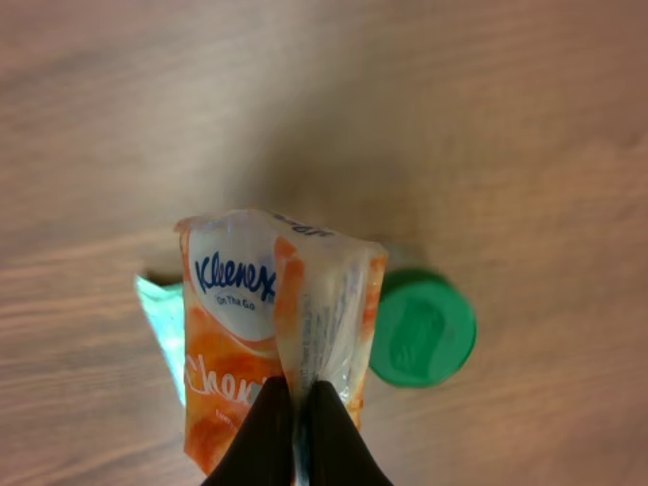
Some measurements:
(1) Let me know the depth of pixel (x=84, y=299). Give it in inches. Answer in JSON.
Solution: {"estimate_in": 11.7}
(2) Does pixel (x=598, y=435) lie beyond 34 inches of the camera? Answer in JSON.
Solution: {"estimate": false}
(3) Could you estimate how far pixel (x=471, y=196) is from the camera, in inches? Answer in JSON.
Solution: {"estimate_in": 12.5}
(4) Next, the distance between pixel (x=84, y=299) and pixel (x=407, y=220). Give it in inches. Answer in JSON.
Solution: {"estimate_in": 9.2}
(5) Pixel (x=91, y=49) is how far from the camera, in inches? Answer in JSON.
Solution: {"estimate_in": 10.1}
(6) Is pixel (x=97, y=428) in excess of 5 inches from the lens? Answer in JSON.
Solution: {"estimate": true}
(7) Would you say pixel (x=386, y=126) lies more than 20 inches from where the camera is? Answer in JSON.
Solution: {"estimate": false}
